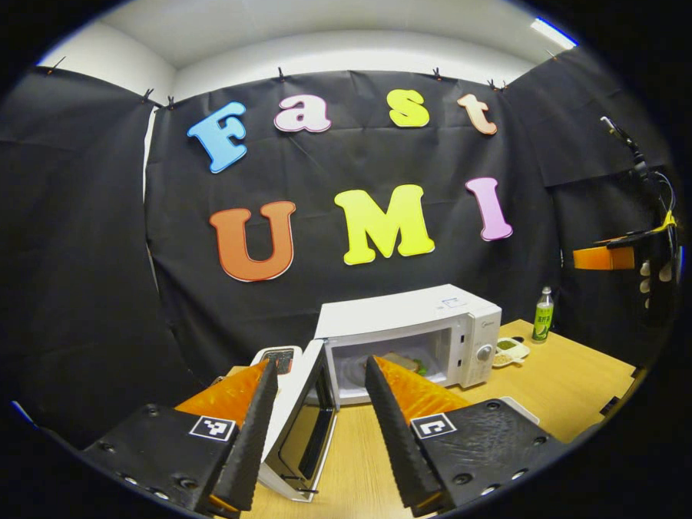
Between point column 281, row 403 and the white microwave at column 408, row 322, the one that comes first in depth is point column 281, row 403.
The depth at point column 523, row 251 is 855 mm.
The distance from the camera to the sandwich at column 411, row 362 is 534 mm.
The range from the camera to point column 239, row 297 is 759 mm.
Measured from the camera, the farther of point column 448, row 306 and point column 232, row 261 is point column 232, row 261.
From the viewpoint of this photo, point column 213, row 234 is 750 mm away.
Straight-line distance, the sandwich at column 411, row 362 to the white microwave at column 408, row 322: 173 mm.
